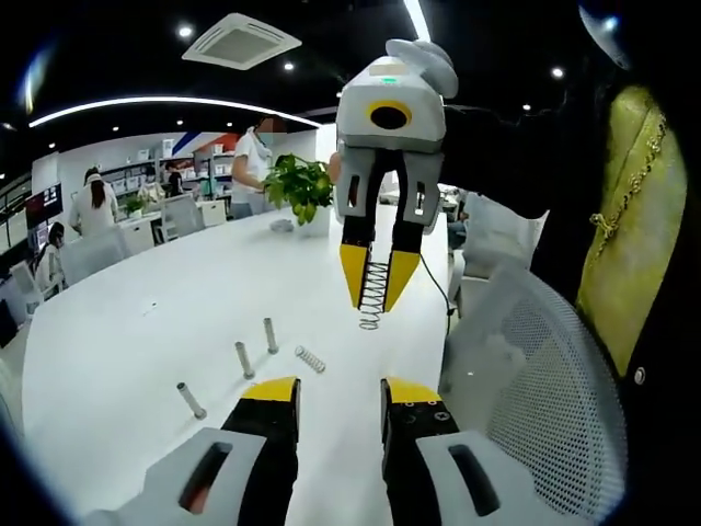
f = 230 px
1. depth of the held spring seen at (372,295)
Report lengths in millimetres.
180 millimetres or so.
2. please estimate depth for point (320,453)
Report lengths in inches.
7.3 inches, roughly.
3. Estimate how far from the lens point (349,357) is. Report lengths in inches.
Around 12.8 inches.
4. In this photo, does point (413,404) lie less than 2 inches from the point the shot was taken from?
nope
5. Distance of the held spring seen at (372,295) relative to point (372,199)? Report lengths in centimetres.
Around 7.5 centimetres, point to point.
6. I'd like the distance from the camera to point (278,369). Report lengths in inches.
Around 11.6 inches.
